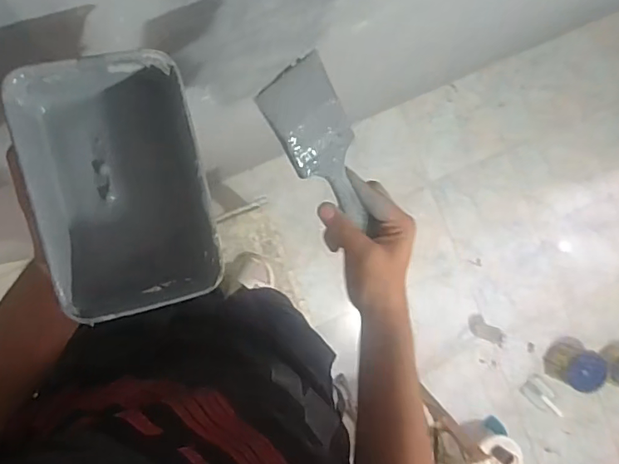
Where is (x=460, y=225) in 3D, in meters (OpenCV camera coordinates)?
(0.699, -0.025, 2.496)

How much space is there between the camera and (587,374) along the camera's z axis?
7.954 feet

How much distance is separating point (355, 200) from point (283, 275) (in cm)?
103.5

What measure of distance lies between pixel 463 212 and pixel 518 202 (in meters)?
0.252

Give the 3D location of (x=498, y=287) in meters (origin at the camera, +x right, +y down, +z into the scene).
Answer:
(0.873, 0.265, 2.480)

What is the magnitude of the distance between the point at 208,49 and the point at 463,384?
2.260 meters

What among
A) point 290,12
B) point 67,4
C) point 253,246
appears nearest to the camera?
point 67,4

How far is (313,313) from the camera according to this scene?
1.554 meters

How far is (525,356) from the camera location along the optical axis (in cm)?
250.0

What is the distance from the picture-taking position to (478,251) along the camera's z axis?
248.8 centimetres

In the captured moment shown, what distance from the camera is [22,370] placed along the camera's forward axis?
406mm

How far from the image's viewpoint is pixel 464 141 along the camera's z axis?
245.4cm

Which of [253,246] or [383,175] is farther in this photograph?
[383,175]

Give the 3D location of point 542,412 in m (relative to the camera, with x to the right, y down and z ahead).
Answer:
(1.084, 0.853, 2.475)

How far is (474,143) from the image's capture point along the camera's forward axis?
8.045 feet

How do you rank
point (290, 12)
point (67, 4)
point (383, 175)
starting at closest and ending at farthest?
point (67, 4) → point (290, 12) → point (383, 175)

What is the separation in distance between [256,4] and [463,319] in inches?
86.18

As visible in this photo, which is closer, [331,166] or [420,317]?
[331,166]

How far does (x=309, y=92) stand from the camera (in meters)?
0.428

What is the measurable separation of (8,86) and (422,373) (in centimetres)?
237.1

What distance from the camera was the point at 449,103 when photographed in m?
2.411

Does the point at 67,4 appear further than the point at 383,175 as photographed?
No
